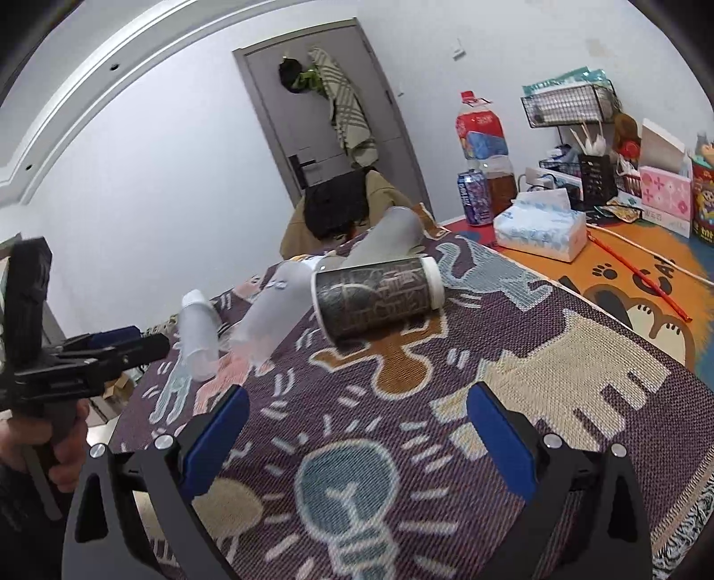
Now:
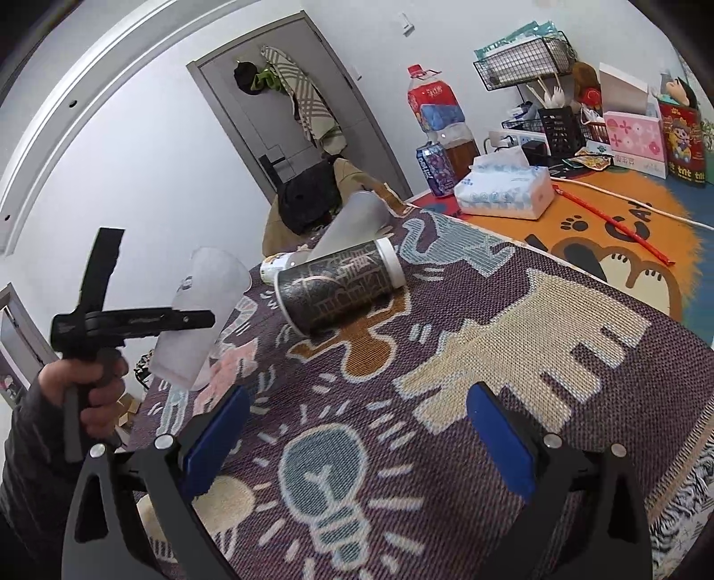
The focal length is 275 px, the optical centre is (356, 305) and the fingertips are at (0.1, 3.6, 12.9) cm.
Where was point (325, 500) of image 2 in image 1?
[349, 519]
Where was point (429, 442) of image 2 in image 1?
[465, 467]
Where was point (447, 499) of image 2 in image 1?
[481, 525]
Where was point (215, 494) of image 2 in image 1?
[216, 498]
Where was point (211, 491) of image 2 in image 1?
[211, 494]
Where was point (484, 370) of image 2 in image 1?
[522, 401]
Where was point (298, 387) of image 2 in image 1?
[322, 397]
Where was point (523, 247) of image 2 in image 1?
[560, 287]
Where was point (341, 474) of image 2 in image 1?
[368, 493]
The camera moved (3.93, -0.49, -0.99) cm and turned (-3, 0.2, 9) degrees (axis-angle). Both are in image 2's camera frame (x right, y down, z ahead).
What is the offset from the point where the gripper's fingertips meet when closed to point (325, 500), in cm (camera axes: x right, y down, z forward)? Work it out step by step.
Same point in image 1: (349, 519)
Lens distortion: too large to triangulate
Depth by eye ≈ 16.2 cm
Right of the camera ≈ -2.3 cm
Down from the camera ≈ 14.2 cm
Offset = (right, down, depth) − fingertips = (-2.3, 14.2, 16.2) − (0.1, 3.6, 12.9) = (-2.4, 10.6, 3.3) cm
Is that point where the fingertips would close? no
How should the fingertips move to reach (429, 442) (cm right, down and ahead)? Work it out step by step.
Same point in image 1: (465, 467)
Lens distortion: too large to triangulate
Depth by eye ≈ 16.7 cm
Right of the camera ≈ 4.9 cm
Down from the camera ≈ 9.3 cm
Offset = (right, down, depth) − fingertips = (4.9, 9.3, 16.7) − (0.1, 3.6, 12.9) = (4.8, 5.7, 3.8) cm
Is that point where the fingertips would close? no
